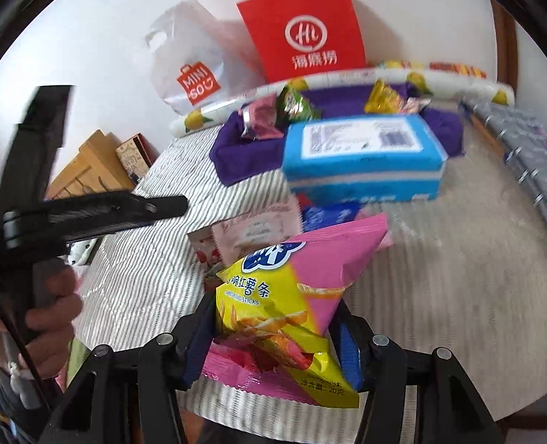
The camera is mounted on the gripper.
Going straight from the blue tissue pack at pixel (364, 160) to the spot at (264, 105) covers 22.3 centimetres.
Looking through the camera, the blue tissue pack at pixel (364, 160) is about 18.3 centimetres away.
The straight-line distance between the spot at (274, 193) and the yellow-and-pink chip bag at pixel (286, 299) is 19.8 centimetres.
